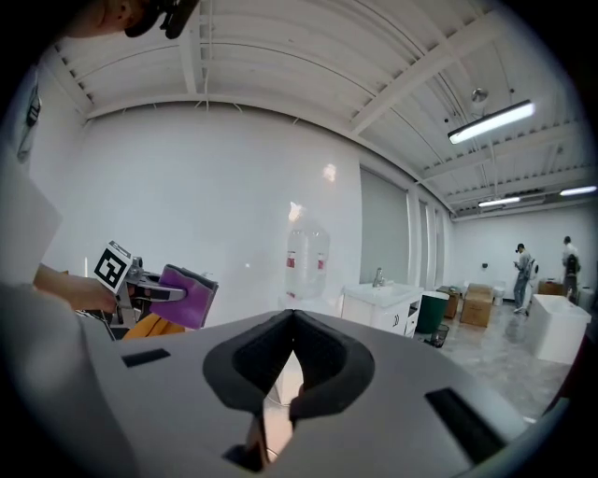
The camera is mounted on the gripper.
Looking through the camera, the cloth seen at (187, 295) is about 0.25 m away.
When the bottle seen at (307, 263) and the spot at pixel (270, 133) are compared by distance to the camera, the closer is the bottle seen at (307, 263).
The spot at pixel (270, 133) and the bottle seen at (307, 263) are 1.39 m apart.
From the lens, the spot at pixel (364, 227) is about 1.78 m away.
